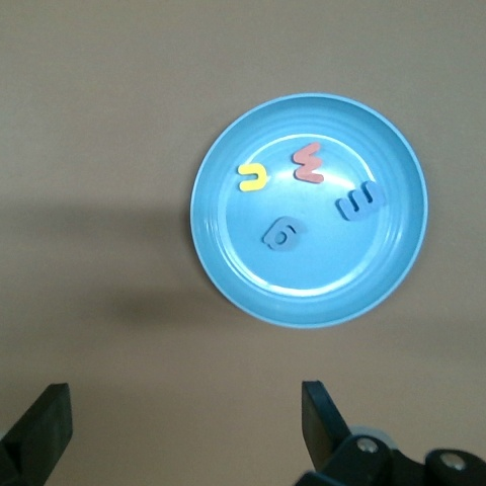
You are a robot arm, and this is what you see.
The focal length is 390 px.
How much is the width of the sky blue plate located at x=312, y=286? Around 19.7 centimeters, I'd say.
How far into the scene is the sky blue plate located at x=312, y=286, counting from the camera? Somewhere near 35.4 centimeters.
